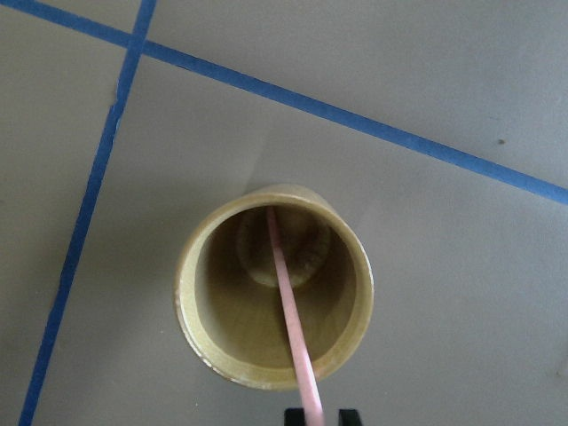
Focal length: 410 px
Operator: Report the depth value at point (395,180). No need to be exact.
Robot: 0.29 m.
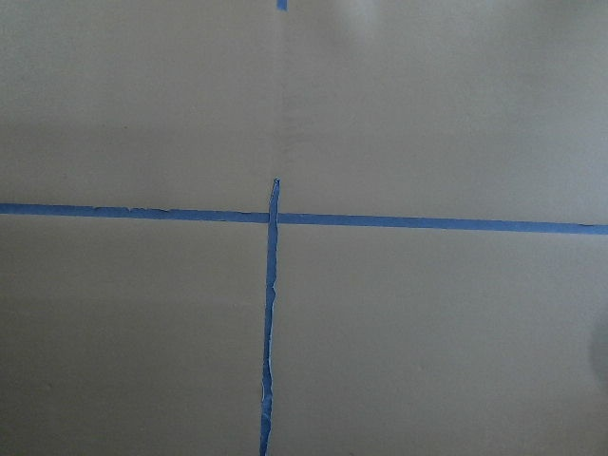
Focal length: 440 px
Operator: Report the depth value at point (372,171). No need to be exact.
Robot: 0.42 m.
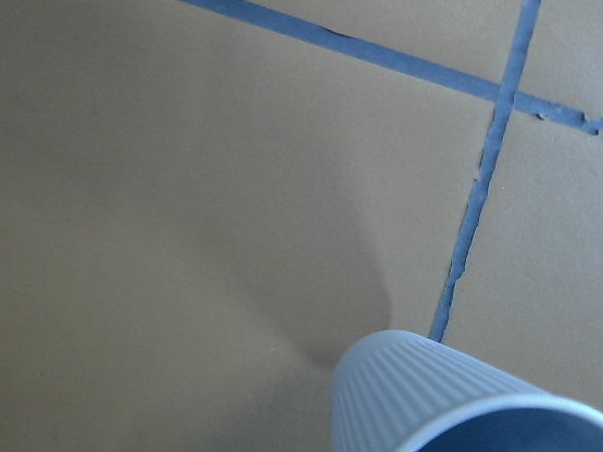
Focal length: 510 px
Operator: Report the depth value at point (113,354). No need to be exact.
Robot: 0.25 m.
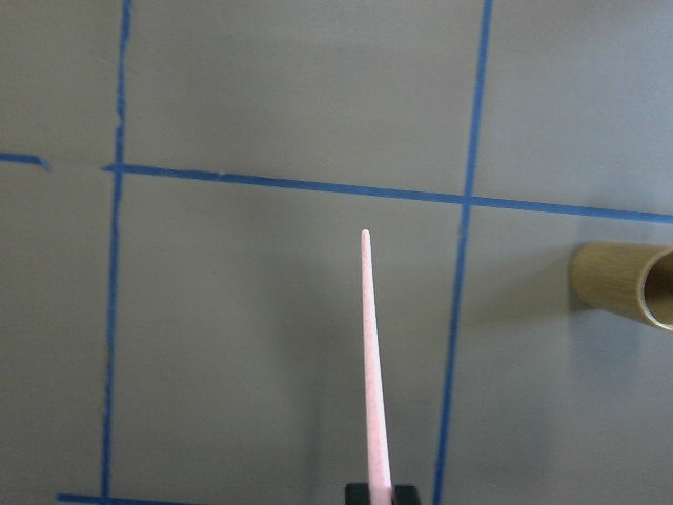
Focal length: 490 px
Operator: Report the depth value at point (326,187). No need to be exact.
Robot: 0.56 m.
